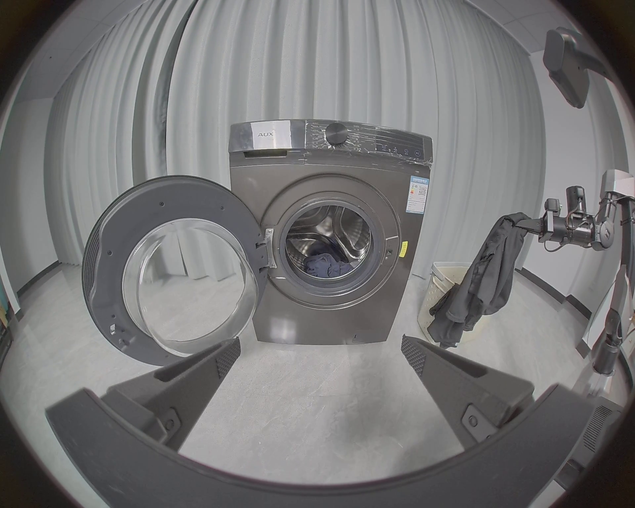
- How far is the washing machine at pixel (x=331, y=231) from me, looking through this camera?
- 0.813m.
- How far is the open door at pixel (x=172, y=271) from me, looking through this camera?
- 1.160m.
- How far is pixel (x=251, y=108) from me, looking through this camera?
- 0.748m.
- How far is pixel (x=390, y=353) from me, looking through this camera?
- 0.671m.
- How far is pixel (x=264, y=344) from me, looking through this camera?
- 0.704m.
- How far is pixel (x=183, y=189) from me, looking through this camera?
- 0.265m.
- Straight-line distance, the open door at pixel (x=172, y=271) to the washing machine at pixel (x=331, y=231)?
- 1.339m.
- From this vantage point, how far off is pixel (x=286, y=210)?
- 0.488m.
